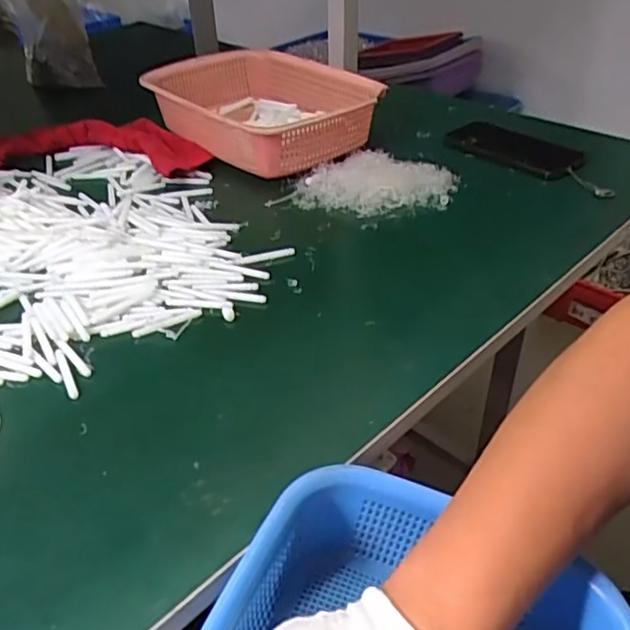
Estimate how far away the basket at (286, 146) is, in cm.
79.5
